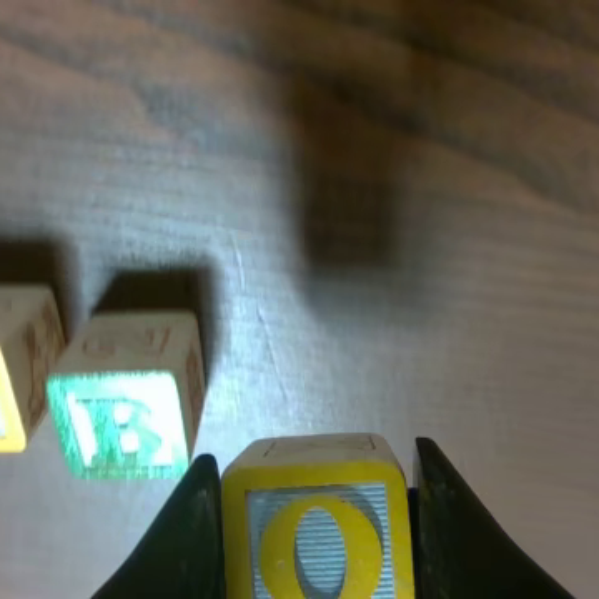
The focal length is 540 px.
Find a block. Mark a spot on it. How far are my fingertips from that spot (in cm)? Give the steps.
Where the fingertips would meet: at (297, 495), depth ≈ 9.5 cm
Block: at (316, 529), depth ≈ 8.5 cm
Forward = object depth - fingertip depth = 8.5 - 9.5 = -1.0 cm
Right of the fingertips ≈ 0.3 cm
Down from the fingertips ≈ 0.2 cm
Total distance = sqrt(forward^2 + right^2 + down^2) = sqrt((-1.0)^2 + 0.3^2 + 0.2^2) = 1.1 cm
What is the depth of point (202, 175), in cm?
13.0
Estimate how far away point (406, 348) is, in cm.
15.2
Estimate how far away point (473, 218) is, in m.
0.136
